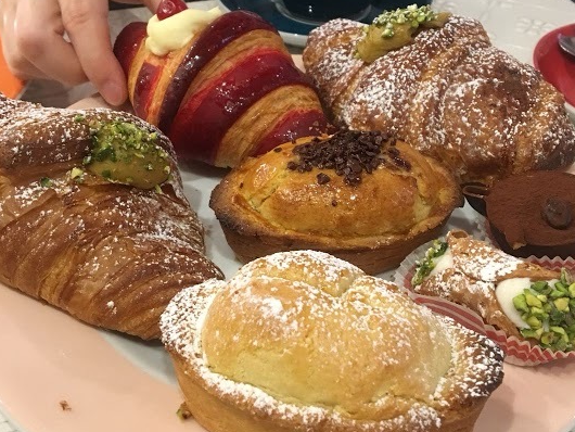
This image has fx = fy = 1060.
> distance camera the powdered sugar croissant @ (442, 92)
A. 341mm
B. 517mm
B
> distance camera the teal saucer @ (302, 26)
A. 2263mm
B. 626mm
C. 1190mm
B
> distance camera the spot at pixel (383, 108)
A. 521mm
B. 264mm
A
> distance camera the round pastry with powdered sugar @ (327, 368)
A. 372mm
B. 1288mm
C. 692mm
A
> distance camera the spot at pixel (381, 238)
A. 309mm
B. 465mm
B
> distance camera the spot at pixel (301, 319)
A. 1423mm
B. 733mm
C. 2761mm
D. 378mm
D
